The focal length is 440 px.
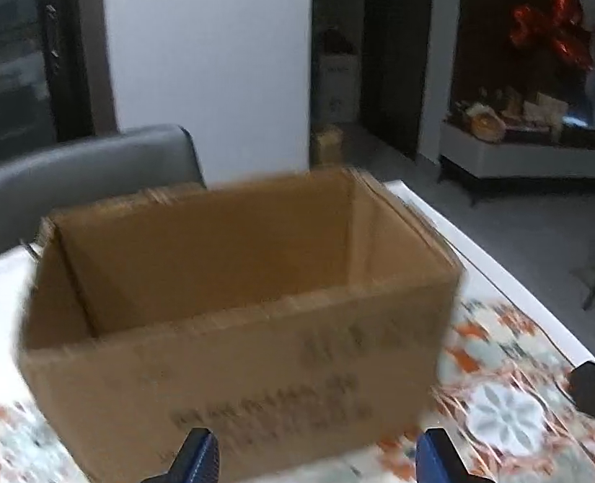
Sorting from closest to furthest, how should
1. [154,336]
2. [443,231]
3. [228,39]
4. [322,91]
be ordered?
[154,336] < [443,231] < [228,39] < [322,91]

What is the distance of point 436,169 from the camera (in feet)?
8.676

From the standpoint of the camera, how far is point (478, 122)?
6.967ft

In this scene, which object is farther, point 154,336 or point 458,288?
point 458,288

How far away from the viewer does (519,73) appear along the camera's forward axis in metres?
2.355

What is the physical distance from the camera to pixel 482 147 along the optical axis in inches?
83.54

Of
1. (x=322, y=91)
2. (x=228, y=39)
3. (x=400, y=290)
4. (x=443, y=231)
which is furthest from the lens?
(x=322, y=91)

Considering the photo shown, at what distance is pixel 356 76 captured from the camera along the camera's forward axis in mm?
3438

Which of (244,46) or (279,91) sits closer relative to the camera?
(244,46)

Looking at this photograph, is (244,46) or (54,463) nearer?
(54,463)

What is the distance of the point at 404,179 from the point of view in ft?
8.592

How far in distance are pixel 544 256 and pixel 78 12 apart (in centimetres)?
211.5

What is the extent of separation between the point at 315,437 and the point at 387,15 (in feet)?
10.674

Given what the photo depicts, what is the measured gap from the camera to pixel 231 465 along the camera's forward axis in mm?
249

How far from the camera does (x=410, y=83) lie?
110.16 inches

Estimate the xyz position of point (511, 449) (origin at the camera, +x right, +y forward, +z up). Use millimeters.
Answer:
(165, 283, -153)

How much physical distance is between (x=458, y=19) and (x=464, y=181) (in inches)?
37.62

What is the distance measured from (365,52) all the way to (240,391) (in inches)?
139.02

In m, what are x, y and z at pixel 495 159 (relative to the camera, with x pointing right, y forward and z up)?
(1.029, 2.168, 0.468)

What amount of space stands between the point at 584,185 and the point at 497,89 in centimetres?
94.4

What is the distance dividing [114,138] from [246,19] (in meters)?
0.766

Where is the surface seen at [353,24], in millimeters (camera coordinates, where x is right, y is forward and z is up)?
(430, 3317, 1798)

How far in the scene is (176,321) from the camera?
0.355 m
